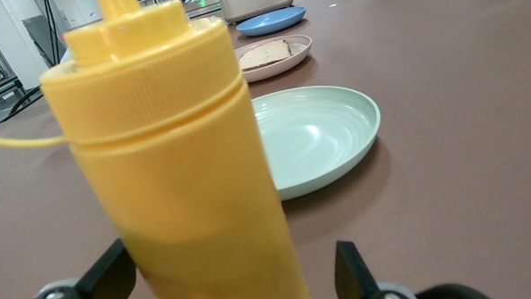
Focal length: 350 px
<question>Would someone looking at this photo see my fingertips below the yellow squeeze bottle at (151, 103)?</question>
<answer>Yes.</answer>
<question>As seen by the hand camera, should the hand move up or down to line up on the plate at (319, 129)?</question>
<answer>In the picture, up.</answer>
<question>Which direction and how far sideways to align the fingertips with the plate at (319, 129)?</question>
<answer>For the plate at (319, 129): 2.9 in right.</answer>
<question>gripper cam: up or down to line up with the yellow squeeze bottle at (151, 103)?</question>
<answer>Head up to aim at the yellow squeeze bottle.</answer>
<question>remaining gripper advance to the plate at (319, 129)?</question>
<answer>Approx. 7.9 in.</answer>
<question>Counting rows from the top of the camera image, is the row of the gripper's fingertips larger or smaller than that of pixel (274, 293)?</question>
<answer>The row number is smaller for the gripper's fingertips.</answer>
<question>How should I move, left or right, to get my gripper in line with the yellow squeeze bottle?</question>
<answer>Left, no doubt.</answer>
